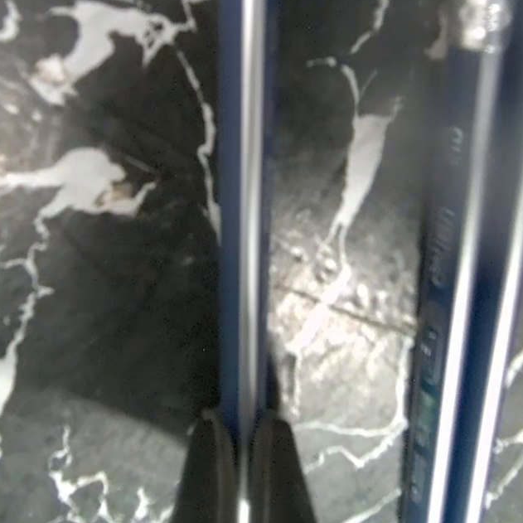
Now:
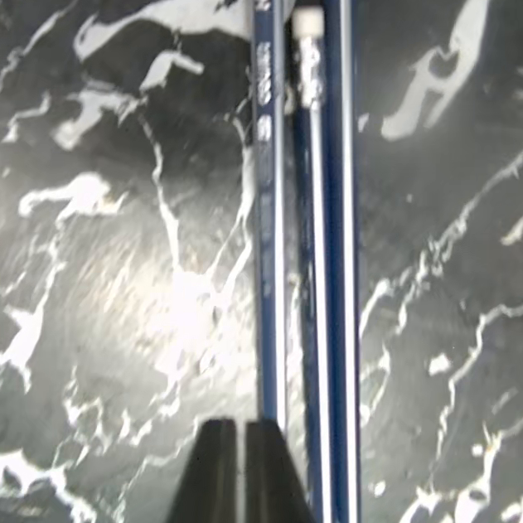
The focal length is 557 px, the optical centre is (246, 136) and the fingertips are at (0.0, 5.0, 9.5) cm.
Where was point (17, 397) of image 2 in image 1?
out of view
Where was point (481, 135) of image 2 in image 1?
out of view
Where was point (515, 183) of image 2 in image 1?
out of view
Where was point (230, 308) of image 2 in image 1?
[305, 358]
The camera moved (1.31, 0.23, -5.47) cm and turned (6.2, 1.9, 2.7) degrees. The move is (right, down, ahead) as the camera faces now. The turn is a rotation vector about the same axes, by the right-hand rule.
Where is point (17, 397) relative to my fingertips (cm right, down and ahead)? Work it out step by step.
Same point in image 1: out of view, so can't triangulate
Depth ≈ 14.1 cm
Right of the camera ≈ -5.8 cm
Down from the camera ≈ 6.2 cm
Offset = (right, down, depth) − fingertips = (-5.8, 6.2, 14.1) − (0.0, 5.0, 9.5) = (-5.8, 1.2, 4.6) cm
Between the fingers? no
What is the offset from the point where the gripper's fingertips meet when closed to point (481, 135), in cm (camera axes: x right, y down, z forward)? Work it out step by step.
Same point in image 1: out of view, so can't triangulate
Depth ≈ 13.9 cm
Right of the camera = (x − centre x) × depth ÷ focal length = (481 − 246) × 13.9 ÷ 557 = 5.9 cm
Down from the camera = (y − centre y) × depth ÷ focal length = (135 − 136) × 13.9 ÷ 557 = 0.0 cm
Offset = (right, down, depth) − fingertips = (5.9, 0.0, 13.9) − (0.0, 5.0, 9.5) = (5.9, -5.0, 4.4) cm
Between the fingers? no
